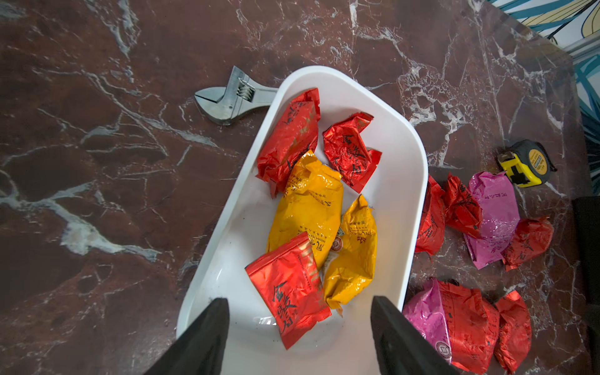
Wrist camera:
Prompt: Give the 3D coordinates of the red sachet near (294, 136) relative to the camera origin, in m, with the axis convention x right, y down, z forward.
Response: -0.004, -0.040, 0.175

